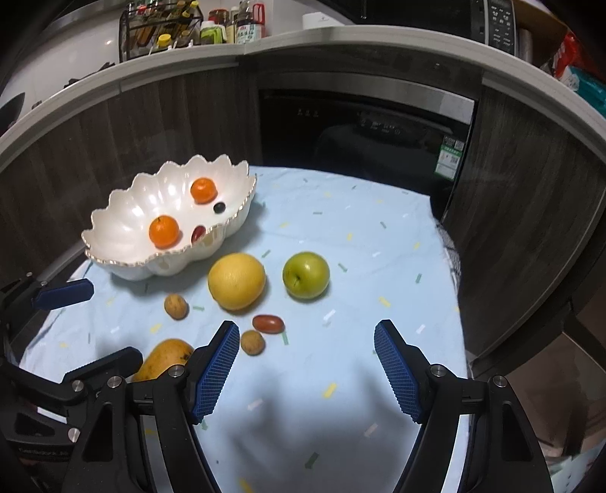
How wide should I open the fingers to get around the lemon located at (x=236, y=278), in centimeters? 5.7cm
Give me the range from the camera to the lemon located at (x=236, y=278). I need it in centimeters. 20.8cm
